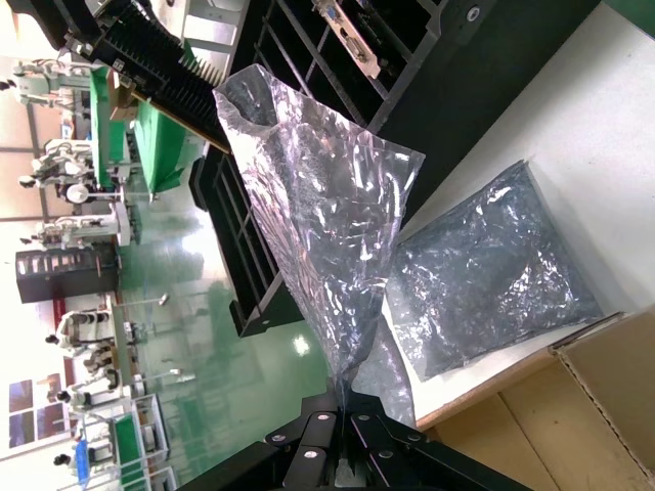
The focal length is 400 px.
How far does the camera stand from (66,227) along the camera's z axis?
18.925 feet

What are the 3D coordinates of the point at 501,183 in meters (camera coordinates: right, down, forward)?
(0.178, -0.060, 0.401)

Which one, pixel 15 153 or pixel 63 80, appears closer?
pixel 63 80

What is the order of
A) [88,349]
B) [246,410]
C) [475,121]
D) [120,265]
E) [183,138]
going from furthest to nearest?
[120,265]
[88,349]
[246,410]
[183,138]
[475,121]

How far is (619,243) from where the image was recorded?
1.071 feet

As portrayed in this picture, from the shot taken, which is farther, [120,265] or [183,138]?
[120,265]

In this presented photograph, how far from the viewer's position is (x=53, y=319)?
6298 mm

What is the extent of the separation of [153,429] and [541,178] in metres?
6.487

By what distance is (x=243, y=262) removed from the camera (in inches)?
25.92

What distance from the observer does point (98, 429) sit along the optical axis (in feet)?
18.222

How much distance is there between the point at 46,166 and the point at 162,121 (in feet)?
15.214

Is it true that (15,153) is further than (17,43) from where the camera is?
Yes

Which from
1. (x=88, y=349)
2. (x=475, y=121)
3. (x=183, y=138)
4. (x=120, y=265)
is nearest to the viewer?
(x=475, y=121)

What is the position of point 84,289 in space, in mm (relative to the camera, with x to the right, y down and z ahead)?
(-3924, 760, 6504)

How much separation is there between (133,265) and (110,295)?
757mm

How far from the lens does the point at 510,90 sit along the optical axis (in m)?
0.376

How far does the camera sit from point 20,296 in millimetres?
6107

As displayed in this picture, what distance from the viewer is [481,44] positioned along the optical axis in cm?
31.4

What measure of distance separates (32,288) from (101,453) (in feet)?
8.953

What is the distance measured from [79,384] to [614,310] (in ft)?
22.621

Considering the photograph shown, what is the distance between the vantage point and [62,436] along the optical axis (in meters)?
5.776

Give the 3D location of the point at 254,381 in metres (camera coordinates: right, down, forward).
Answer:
(-0.556, 1.087, 3.165)

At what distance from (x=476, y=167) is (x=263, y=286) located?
1.167 feet
